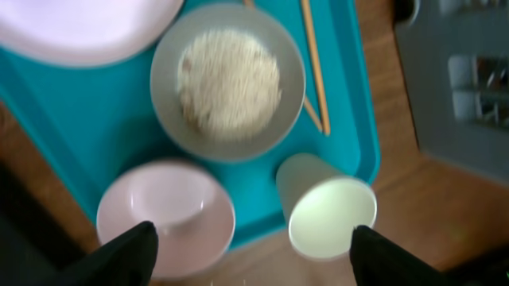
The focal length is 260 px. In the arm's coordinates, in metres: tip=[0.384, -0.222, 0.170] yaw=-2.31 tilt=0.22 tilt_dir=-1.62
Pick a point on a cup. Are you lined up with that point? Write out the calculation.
Cup: at (328, 199)
Spot straight below the gripper: (227, 128)
Offset right in the picture ≈ 0.074 m
Offset up in the picture ≈ -0.042 m
Picture right, in the arm's axes = (cos(yaw), sin(yaw)) = (cos(-2.31), sin(-2.31)) = (-0.674, -0.739)
Picture up, in the arm's axes = (-sin(yaw), cos(yaw)) = (0.739, -0.674)
Move = offset right · picture right + offset up · picture up = 0.074 · (-0.674, -0.739) + (-0.042) · (0.739, -0.674) = (-0.081, -0.026) m
Goal = tip + move = (0.384, -0.222) + (-0.081, -0.026) = (0.303, -0.248) m
Length of the move = √((-0.081)² + (-0.026)²) = 0.085 m
Lined up (within 0.02 m)? 0.085 ≥ 0.02, so no
